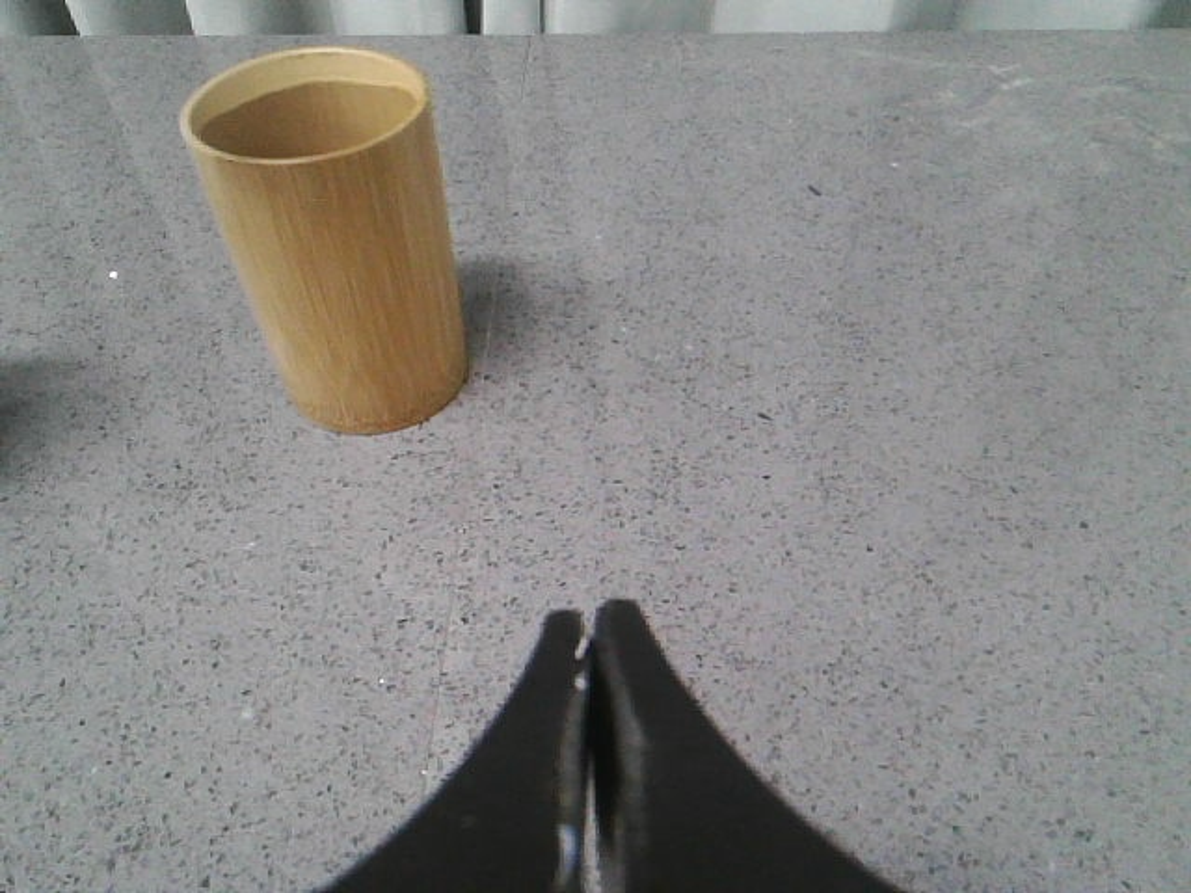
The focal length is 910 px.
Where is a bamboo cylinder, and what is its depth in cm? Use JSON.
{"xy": [332, 209], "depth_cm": 29.9}
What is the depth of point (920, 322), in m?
0.43
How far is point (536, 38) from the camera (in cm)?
62.7
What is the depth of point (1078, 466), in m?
0.37
